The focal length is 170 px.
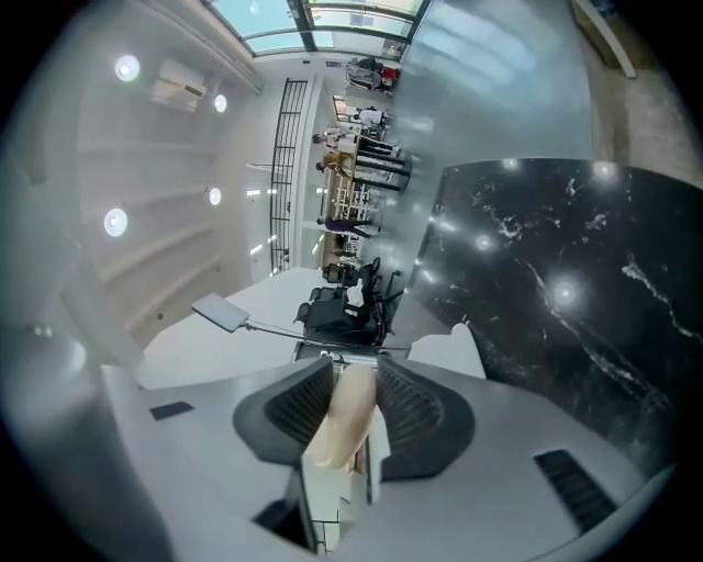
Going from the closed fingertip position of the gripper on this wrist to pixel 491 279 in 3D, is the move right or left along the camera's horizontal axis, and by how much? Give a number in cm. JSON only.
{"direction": "right", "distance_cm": 15.4}

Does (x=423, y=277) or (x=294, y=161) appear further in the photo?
(x=294, y=161)

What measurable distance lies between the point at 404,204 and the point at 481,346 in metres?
2.46

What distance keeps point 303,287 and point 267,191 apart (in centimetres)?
450.0

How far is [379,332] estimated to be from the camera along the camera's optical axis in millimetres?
2126

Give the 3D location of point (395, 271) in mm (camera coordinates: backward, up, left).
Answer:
(-2079, 68, -551)

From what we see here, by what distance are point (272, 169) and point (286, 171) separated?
19.27 inches

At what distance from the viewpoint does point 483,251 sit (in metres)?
0.16

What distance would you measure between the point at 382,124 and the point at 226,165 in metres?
5.58

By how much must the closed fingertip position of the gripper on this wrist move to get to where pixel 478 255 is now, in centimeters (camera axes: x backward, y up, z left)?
(-6.2, 7.9, -15.6)

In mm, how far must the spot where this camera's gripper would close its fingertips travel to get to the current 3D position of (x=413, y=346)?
110

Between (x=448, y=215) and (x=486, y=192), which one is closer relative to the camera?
(x=486, y=192)

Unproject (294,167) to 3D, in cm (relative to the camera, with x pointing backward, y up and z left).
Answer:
(-504.7, 386.1, 203.5)

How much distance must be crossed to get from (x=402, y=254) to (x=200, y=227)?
7.07 m

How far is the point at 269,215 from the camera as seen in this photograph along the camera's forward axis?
6.19 m

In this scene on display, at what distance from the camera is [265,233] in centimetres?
653.9

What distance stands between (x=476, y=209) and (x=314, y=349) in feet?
5.70

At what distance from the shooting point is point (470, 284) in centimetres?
17.8

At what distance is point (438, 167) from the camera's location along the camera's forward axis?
137.4 centimetres

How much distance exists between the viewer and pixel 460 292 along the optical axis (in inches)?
7.64

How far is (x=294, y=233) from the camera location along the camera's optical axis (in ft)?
21.09

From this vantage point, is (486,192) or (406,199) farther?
(406,199)

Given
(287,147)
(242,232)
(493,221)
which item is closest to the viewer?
(493,221)

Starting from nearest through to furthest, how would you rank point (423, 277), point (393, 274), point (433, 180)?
point (423, 277) → point (433, 180) → point (393, 274)

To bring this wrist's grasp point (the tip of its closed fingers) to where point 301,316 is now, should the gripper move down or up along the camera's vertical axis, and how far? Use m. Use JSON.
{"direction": "down", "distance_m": 0.436}

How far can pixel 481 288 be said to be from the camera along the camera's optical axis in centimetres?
15.9

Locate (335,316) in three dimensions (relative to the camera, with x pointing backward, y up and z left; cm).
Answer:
(-180.4, -44.1, 19.1)
